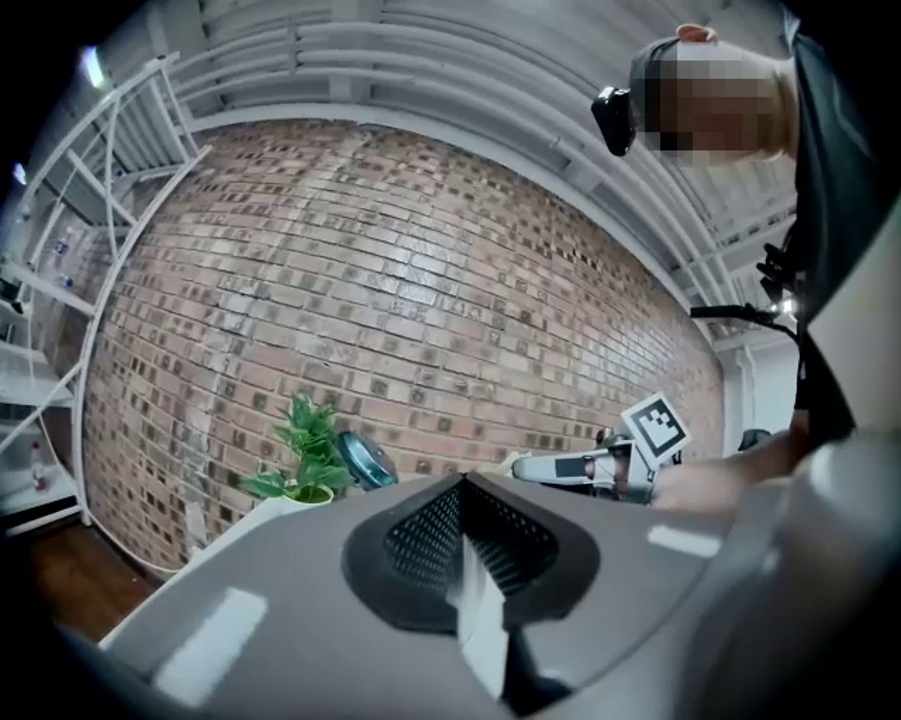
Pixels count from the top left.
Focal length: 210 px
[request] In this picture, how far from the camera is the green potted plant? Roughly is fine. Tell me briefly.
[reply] Maybe 349 mm.
